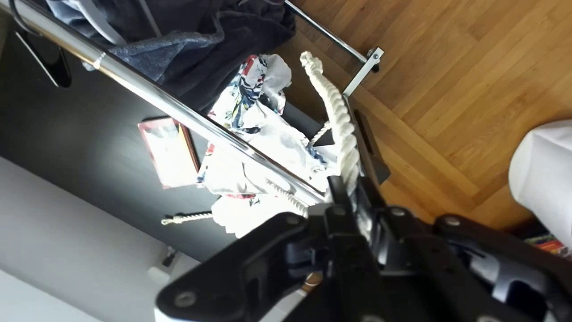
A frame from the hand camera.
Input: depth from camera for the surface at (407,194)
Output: 139.7cm
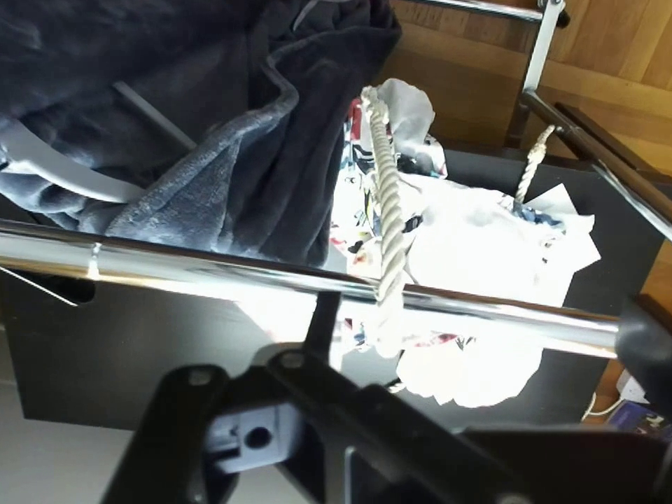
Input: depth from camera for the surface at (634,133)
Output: 105.8cm
